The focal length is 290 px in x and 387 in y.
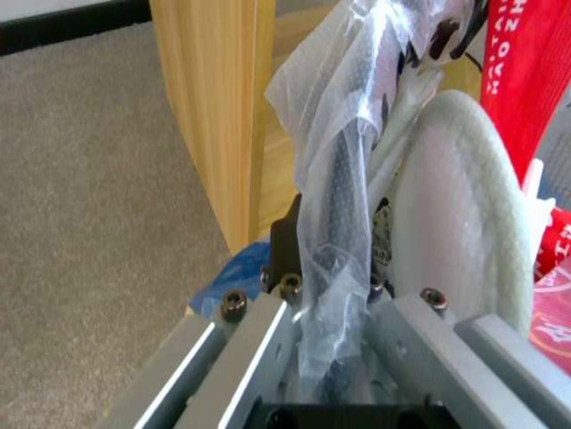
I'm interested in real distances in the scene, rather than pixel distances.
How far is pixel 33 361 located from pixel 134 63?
0.527 metres

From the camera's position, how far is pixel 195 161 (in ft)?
1.856

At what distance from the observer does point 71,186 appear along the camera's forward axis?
53.1 cm

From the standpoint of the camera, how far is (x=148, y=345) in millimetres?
429

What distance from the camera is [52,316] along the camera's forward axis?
43.1cm

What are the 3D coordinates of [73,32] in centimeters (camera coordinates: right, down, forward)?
(-51.8, -33.9, 70.6)

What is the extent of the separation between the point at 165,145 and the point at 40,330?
1.046 feet

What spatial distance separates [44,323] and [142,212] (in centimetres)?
18.7

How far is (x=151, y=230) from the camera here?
51.3cm

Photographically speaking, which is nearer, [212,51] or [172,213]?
[212,51]

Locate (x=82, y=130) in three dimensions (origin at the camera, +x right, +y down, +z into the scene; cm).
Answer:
(-41.4, -13.3, 59.2)

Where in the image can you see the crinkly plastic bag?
(339, 131)

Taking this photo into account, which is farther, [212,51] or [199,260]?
[199,260]

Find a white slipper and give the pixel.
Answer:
(470, 209)

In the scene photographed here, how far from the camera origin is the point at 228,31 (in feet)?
0.864

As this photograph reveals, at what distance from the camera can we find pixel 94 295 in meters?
0.452

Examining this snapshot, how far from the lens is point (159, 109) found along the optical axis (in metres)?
0.645

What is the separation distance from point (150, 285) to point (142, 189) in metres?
0.154

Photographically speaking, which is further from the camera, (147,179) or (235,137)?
(147,179)
